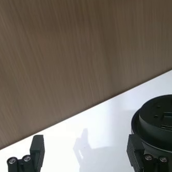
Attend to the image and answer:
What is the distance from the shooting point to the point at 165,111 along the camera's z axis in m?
0.18

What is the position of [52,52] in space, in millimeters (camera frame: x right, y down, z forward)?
(-60, -59, 362)

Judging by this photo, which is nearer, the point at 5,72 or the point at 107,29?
the point at 5,72

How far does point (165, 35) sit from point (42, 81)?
301mm

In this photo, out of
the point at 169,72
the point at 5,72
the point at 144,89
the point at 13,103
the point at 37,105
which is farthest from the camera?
the point at 169,72

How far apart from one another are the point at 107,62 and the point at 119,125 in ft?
0.43

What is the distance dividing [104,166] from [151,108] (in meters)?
0.15

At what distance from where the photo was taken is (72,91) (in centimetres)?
40.8

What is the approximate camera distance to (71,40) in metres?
0.37

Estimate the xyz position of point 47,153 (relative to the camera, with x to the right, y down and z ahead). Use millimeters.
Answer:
(-68, 118, 346)

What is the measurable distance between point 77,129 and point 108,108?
0.08m

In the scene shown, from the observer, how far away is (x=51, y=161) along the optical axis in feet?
1.07

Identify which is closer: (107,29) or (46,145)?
(46,145)

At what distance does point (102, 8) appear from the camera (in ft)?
1.25

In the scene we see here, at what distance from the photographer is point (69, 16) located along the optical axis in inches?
14.00

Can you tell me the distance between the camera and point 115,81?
454mm

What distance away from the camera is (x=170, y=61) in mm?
515

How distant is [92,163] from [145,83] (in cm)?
25.1

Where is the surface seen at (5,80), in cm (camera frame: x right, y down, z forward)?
(-13.5, -0.9, 33.7)

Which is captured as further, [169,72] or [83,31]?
[169,72]

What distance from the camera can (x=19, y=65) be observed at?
34.1 cm

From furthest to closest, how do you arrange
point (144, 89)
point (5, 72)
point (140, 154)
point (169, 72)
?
point (169, 72) > point (144, 89) > point (5, 72) > point (140, 154)

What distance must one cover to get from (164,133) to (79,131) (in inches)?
9.13
